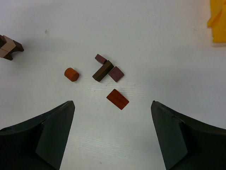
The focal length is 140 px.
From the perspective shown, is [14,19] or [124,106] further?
[14,19]

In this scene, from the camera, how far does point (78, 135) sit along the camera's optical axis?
1.204ft

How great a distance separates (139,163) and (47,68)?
1.197 feet

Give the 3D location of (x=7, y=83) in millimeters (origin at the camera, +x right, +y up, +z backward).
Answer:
(-339, 2, -447)

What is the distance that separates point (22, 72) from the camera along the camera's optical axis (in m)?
0.44

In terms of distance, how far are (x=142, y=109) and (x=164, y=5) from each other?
11.14 inches

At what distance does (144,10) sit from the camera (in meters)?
0.38

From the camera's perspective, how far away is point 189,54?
0.34 m

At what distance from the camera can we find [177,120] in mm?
89

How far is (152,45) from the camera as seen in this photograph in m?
0.36

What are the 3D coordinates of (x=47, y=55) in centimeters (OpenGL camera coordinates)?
(-20.1, 9.0, -43.1)

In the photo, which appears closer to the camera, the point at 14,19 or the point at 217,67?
the point at 217,67

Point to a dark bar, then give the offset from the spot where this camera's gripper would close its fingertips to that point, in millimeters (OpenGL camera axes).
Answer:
(102, 70), offset (-22, 54, -201)

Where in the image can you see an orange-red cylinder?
(71,74)

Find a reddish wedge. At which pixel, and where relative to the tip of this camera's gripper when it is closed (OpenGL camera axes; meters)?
[117,99], offset (0.014, -0.016, -0.187)

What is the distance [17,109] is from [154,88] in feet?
1.34

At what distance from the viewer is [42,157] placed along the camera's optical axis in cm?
8.5

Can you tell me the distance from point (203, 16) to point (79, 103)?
0.39 m

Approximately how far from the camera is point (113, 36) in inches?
15.41
